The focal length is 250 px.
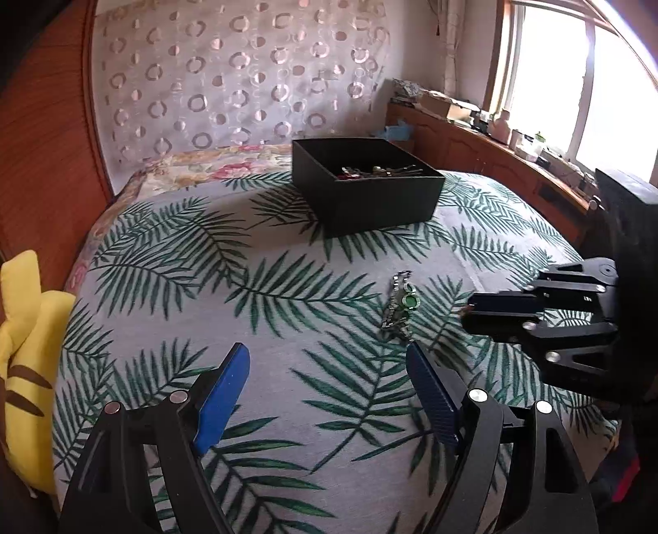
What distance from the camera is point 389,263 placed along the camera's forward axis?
0.689 ft

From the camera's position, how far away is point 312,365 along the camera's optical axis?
14.3 cm

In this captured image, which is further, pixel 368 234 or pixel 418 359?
pixel 368 234

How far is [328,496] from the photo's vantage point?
91 mm

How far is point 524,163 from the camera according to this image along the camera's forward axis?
3.080 feet

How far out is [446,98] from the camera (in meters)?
1.277

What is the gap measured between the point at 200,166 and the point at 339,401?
1.235m

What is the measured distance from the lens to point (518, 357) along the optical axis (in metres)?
0.150

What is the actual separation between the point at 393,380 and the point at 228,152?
135.5cm

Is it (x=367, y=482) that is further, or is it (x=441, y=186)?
(x=441, y=186)

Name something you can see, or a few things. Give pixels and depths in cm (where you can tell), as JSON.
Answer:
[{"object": "patterned curtain", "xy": [247, 74], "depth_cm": 133.0}, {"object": "yellow plush toy", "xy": [25, 341]}, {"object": "black box", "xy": [366, 187], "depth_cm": 19.9}, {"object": "wooden headboard", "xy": [45, 144]}]

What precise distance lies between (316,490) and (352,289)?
13.7 cm

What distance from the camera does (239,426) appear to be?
0.113 metres

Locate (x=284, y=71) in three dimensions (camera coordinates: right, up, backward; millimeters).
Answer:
(-330, 1567, -1405)

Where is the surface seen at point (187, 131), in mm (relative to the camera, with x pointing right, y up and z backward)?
(-1078, 1135, -1471)

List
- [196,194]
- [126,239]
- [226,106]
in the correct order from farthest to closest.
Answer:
1. [226,106]
2. [196,194]
3. [126,239]

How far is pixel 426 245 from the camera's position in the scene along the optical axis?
9.16 inches

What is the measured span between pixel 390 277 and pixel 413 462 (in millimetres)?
138
